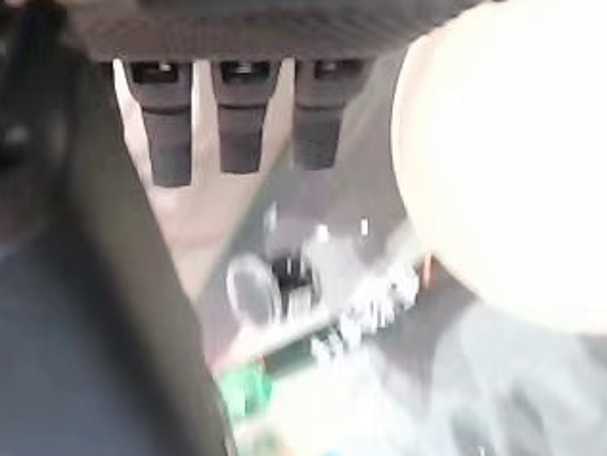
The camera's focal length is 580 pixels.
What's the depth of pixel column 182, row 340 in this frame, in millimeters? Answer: Roughly 78 mm from the viewpoint.
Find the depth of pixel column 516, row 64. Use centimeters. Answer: 29.8 cm from the camera.
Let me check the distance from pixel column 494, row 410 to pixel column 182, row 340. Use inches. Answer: Close to 14.7 in.
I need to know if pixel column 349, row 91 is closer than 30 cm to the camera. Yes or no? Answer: yes
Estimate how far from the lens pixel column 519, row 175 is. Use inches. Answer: 12.4 in.
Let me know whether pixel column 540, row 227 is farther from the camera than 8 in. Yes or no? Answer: yes
